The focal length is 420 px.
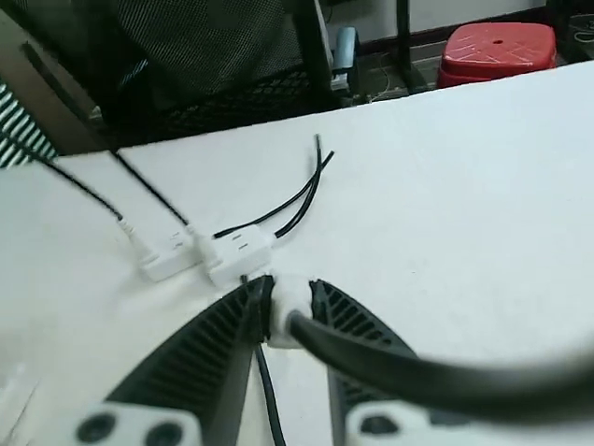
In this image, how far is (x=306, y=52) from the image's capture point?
580 mm

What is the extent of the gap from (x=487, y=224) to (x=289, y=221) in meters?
0.140

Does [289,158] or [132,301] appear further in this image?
[289,158]

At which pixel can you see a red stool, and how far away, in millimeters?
(502,47), 836 millimeters

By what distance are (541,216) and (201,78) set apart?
48.4 cm

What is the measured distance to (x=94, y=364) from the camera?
283mm

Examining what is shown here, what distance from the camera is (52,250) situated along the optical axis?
1.227 ft

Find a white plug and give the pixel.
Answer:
(283, 312)

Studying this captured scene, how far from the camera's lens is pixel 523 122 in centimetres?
35.4

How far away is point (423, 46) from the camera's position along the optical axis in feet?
4.308

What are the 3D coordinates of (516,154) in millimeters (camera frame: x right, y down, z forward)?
(169, -53, 331)

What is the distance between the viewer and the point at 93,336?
0.300 metres

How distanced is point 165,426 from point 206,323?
0.110 ft

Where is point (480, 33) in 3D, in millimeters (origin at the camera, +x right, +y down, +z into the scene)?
(381, -394, 884)

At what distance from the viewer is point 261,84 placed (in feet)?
2.007

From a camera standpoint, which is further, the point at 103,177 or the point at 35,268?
the point at 103,177

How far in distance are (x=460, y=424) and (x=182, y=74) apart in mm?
618

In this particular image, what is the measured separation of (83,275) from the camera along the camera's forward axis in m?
0.344

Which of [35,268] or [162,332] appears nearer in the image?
[162,332]

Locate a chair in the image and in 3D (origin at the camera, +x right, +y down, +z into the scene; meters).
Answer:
(205, 54), at (-0.128, -0.234, 0.588)
